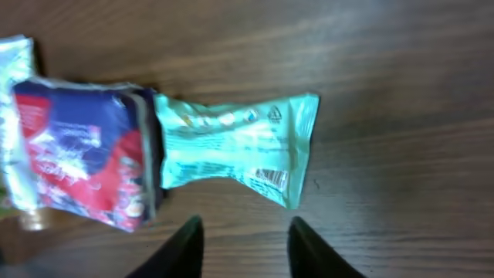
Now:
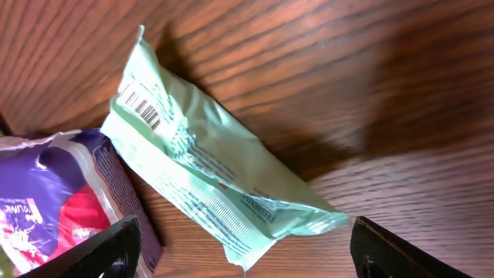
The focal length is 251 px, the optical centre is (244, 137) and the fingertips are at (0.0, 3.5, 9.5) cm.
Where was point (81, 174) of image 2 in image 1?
[137, 119]
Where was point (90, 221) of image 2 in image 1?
[135, 155]
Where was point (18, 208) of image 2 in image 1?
[80, 133]
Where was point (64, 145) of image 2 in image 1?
[130, 95]
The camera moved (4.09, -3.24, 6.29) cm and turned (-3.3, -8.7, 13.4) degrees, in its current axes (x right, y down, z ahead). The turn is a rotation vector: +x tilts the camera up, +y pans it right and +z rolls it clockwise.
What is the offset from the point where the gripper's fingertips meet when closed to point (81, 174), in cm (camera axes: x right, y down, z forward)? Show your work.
Match in image 1: (137, 119)
Lens distortion: small
With the camera's turn undone = (137, 119) rotated by (3.3, 8.7, -13.4) degrees = (176, 126)
Shift in x = 176 − 81 = 95 px
Pixels from centre = 176 − 244 = -68 px
Depth = (focal length × move right − pixels from centre × move ahead) ÷ shift = (251 × 4.09 − (-68) × 6.29) ÷ 95 = (1026.59 − (-427.72)) ÷ 95 = 1454.31 ÷ 95 = 15.3 cm
Right of the camera = (x − centre x) × depth ÷ focal length = (81 − 244) × 15.3 ÷ 251 = -9.9 cm
Down from the camera = (y − centre y) × depth ÷ focal length = (174 − 137) × 15.3 ÷ 251 = 2.3 cm
Offset = (right, down, depth) − fingertips = (-9.9, 2.3, 15.3) − (0.0, 3.5, 9.5) = (-9.9, -1.2, 5.8) cm
If I closed now, would that point be between the fingertips? no
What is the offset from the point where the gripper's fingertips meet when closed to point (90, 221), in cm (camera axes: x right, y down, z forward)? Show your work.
Match in image 1: (135, 155)
Lens distortion: small
With the camera's turn undone = (135, 155) rotated by (3.3, 8.7, -13.4) degrees = (183, 159)
Shift in x = 183 − 90 = 93 px
Pixels from centre = 183 − 244 = -61 px
Depth = (focal length × move right − pixels from centre × move ahead) ÷ shift = (251 × 4.09 − (-61) × 6.29) ÷ 93 = (1026.59 − (-383.69)) ÷ 93 = 1410.28 ÷ 93 = 15.2 cm
Right of the camera = (x − centre x) × depth ÷ focal length = (90 − 244) × 15.2 ÷ 251 = -9.3 cm
Down from the camera = (y − centre y) × depth ÷ focal length = (221 − 137) × 15.2 ÷ 251 = 5.1 cm
Offset = (right, down, depth) − fingertips = (-9.3, 5.1, 15.2) − (0.0, 3.5, 9.5) = (-9.3, 1.6, 5.7) cm
If I closed now, would that point be between the fingertips? no
